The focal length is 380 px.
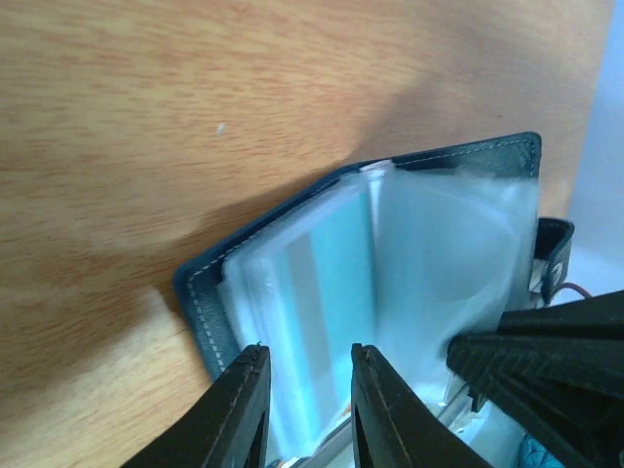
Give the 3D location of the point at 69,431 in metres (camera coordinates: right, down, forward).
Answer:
(-0.060, 0.050, 0.094)

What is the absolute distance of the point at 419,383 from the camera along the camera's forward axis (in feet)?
0.533

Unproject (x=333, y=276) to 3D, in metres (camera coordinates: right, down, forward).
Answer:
(0.009, 0.016, 0.136)

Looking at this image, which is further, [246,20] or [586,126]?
[586,126]

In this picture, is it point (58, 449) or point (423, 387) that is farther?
point (423, 387)

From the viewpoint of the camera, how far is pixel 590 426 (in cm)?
13.1

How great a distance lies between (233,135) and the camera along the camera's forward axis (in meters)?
0.111

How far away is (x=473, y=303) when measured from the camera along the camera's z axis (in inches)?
5.59

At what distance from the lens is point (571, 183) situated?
0.557 metres

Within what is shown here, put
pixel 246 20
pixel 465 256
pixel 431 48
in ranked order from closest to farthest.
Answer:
pixel 246 20 < pixel 465 256 < pixel 431 48

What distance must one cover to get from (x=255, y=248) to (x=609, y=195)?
0.661m

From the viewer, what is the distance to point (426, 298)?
15.2 cm

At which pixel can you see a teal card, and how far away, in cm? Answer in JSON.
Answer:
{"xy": [331, 283], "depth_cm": 13.6}

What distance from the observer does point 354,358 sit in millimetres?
87

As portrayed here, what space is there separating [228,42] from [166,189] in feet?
0.144

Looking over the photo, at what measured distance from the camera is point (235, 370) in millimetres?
78

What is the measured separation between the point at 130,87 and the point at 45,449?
0.291 feet

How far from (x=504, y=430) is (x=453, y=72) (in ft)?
1.810
